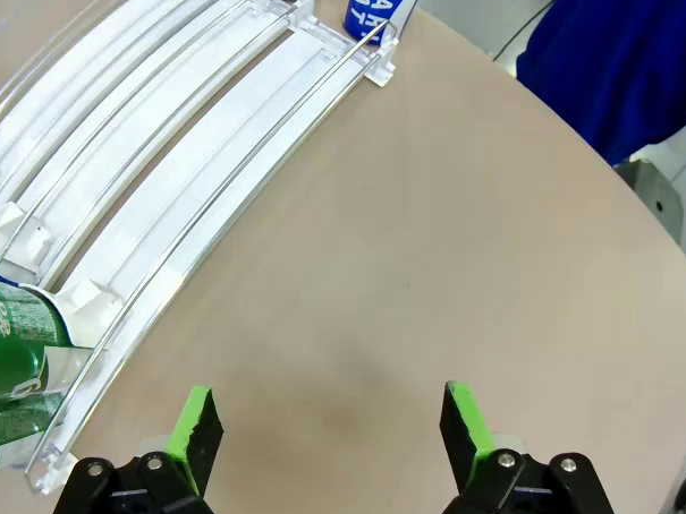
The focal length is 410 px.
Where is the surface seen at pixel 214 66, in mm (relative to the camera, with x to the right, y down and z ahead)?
(-94, -141, 272)

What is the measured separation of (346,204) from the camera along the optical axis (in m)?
0.272

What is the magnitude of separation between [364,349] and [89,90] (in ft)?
0.903

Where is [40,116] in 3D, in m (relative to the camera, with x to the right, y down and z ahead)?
(-0.229, -0.108, 0.240)

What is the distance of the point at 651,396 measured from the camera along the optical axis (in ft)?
0.954

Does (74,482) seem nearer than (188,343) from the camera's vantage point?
Yes

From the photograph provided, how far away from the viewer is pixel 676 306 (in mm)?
317

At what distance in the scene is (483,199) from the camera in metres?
0.293

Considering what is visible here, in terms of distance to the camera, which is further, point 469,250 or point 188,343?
point 469,250

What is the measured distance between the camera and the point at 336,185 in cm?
27.4

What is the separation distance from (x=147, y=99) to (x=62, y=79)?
0.277 ft

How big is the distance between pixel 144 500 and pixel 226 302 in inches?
6.65

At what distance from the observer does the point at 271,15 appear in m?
0.290

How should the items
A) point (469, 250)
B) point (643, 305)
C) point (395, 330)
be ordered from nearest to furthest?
1. point (395, 330)
2. point (469, 250)
3. point (643, 305)

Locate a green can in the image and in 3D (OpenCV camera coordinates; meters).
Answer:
(10, 344), at (-0.125, 0.033, 0.117)

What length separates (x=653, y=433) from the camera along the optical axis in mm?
285

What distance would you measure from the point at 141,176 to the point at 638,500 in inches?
19.84

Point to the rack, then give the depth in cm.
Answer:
(202, 129), 25.9 cm

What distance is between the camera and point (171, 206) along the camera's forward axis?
245 mm
